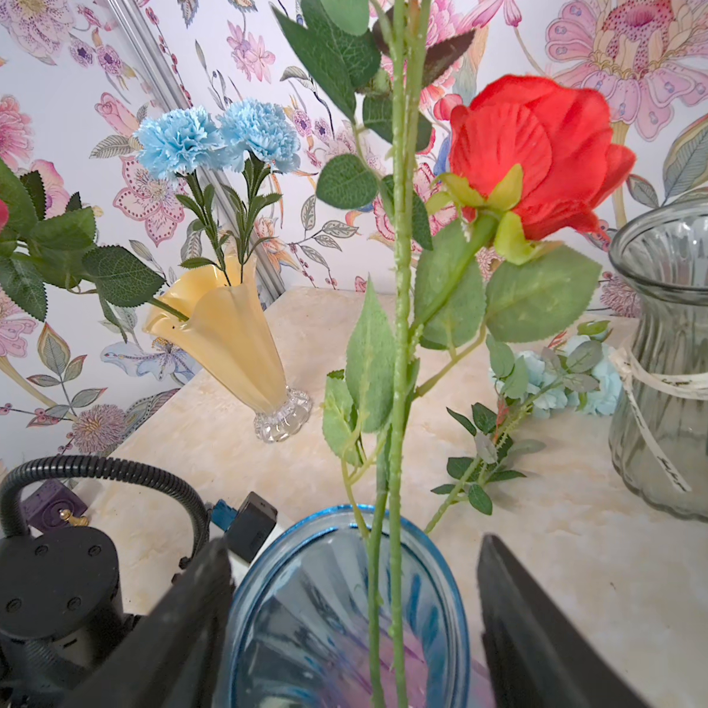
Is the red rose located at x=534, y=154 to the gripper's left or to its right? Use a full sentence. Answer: Relative to the gripper, the red rose located at x=534, y=154 is on the right.
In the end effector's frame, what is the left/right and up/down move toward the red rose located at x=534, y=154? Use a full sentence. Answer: To line the gripper up with the red rose located at x=534, y=154 in its own frame, it should move 2.8 inches to the right and 3.1 inches up.
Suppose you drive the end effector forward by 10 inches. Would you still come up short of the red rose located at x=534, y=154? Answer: No.
